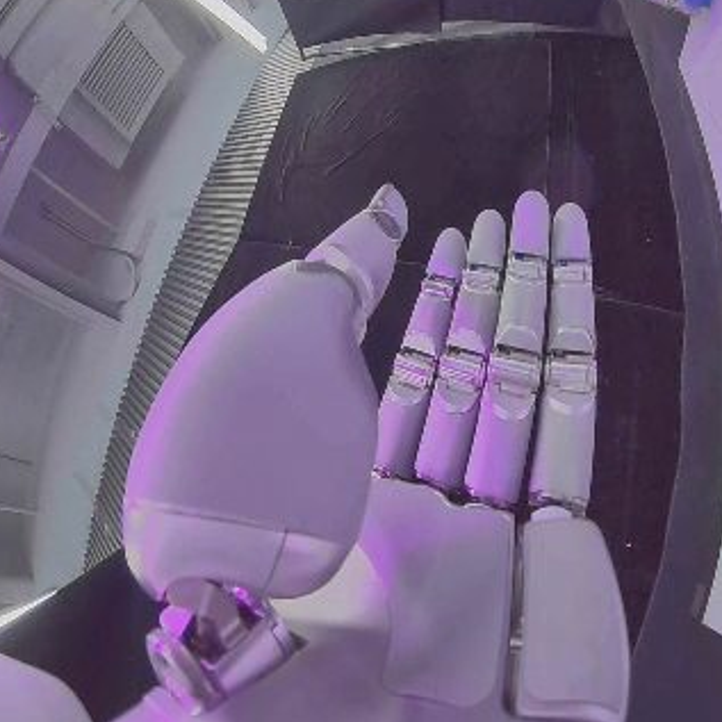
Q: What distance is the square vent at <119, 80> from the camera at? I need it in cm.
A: 117.8 centimeters
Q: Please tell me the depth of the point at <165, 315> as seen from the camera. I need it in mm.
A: 1231 millimeters
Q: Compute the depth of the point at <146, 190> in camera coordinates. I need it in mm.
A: 1440 millimeters
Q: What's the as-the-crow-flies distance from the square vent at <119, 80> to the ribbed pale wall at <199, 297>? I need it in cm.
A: 136.5 centimeters
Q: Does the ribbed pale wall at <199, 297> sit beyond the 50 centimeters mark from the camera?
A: yes
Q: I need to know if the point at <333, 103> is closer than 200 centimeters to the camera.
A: yes
